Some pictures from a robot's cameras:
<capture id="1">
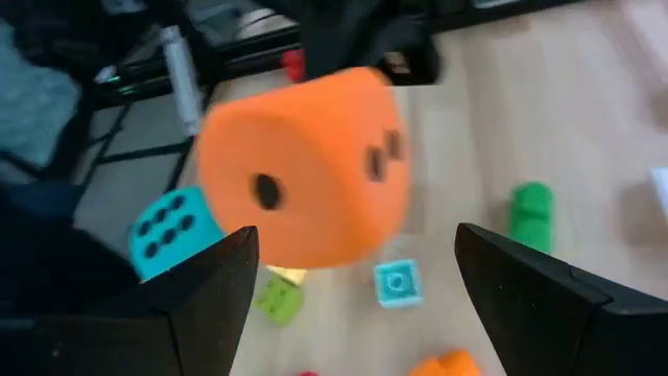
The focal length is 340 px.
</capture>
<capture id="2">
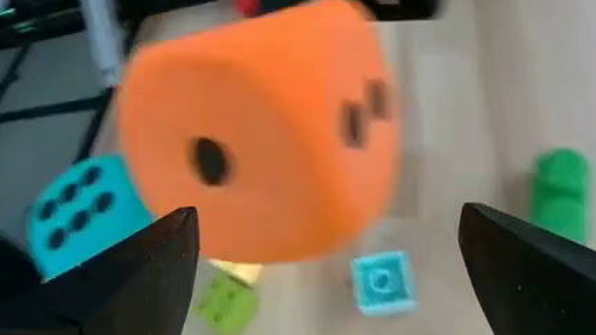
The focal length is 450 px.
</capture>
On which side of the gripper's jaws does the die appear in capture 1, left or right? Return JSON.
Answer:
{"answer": "left"}
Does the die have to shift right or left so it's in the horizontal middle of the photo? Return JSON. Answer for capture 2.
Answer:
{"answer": "right"}
